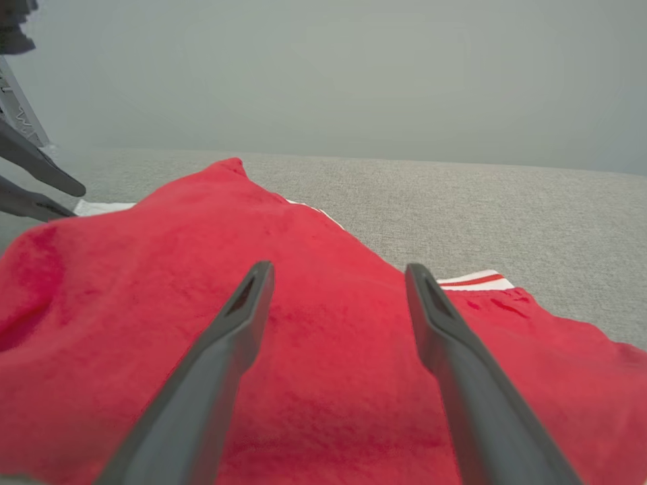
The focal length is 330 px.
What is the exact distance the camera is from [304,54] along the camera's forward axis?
485 millimetres

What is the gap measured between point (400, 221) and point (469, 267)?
0.203 feet

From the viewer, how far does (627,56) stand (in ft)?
1.321

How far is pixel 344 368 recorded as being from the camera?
0.108 m

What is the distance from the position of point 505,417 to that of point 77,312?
0.130 m

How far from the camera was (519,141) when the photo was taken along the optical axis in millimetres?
502

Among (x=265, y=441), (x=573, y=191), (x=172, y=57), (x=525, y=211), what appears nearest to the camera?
(x=265, y=441)

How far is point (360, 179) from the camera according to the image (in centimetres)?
30.8

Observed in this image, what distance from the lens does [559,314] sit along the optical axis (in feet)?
0.587

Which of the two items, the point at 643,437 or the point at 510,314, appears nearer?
the point at 643,437

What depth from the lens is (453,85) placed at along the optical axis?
0.470 meters

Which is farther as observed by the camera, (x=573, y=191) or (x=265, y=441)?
(x=573, y=191)

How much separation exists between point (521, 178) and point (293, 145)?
381 mm

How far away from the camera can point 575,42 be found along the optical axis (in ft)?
1.336

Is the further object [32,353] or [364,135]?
[364,135]

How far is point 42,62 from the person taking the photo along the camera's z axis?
23.15 inches

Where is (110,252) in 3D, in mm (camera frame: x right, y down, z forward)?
(-78, 4, 122)

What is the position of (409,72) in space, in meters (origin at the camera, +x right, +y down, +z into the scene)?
(0.124, -0.245, 0.471)

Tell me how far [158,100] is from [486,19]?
53.2cm

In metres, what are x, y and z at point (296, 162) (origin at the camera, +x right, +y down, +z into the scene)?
(-0.027, -0.082, 0.343)

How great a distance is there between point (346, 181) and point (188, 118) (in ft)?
1.420

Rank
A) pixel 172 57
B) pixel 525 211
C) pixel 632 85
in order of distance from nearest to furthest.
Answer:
1. pixel 525 211
2. pixel 632 85
3. pixel 172 57

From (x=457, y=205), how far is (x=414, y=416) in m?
0.201
